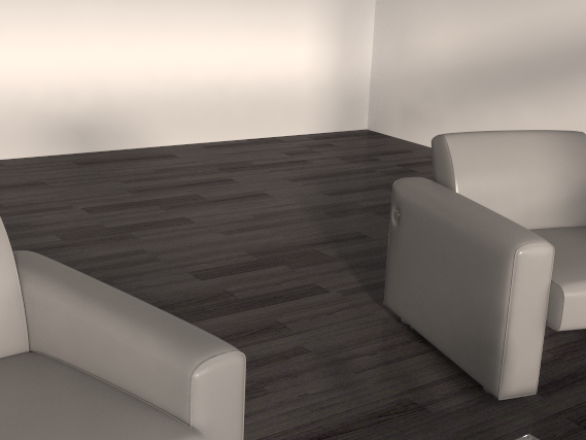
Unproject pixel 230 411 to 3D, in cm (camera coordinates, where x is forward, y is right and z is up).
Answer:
(186, -13, -39)

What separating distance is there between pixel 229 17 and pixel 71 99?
4.02 feet

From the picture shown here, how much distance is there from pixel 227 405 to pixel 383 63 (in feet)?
17.7

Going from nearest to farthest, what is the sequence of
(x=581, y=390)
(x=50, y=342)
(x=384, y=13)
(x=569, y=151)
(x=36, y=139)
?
(x=50, y=342), (x=581, y=390), (x=569, y=151), (x=36, y=139), (x=384, y=13)

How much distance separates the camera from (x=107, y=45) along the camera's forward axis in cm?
582

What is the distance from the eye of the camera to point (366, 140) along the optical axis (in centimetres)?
677

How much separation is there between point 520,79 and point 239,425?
449cm

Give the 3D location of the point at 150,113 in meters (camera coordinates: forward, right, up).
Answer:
(6.11, -0.93, 0.70)

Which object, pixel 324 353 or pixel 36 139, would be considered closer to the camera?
pixel 324 353

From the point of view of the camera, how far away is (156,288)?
3.66 meters

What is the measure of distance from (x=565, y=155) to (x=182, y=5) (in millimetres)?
3380

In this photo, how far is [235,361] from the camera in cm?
185

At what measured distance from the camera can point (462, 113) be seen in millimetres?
6337

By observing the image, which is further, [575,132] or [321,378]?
[575,132]

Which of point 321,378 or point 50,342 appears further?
point 321,378

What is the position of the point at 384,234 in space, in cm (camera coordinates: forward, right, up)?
(449, 45, -7)

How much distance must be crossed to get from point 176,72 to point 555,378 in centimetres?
386

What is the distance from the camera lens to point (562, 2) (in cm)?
552

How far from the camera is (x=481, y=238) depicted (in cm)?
278

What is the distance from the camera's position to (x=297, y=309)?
3493 mm

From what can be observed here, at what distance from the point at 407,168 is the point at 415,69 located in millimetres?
1085

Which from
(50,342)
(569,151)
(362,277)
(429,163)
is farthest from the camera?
(429,163)

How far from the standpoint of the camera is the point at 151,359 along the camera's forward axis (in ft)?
6.11
